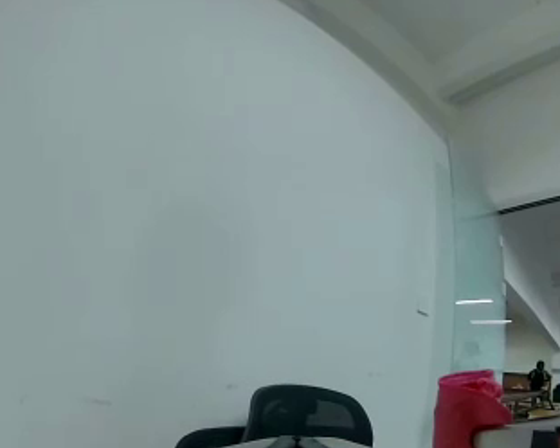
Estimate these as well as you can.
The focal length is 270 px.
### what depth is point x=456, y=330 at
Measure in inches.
About 41.6 inches.

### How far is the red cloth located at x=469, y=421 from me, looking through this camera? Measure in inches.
About 6.5 inches.

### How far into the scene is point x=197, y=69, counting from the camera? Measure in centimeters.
About 79.0 centimeters.

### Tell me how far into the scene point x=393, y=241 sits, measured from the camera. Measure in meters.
About 1.016 meters.

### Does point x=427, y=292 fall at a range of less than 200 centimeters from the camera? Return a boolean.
True

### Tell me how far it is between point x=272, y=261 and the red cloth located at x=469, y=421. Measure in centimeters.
About 58.0 centimeters.

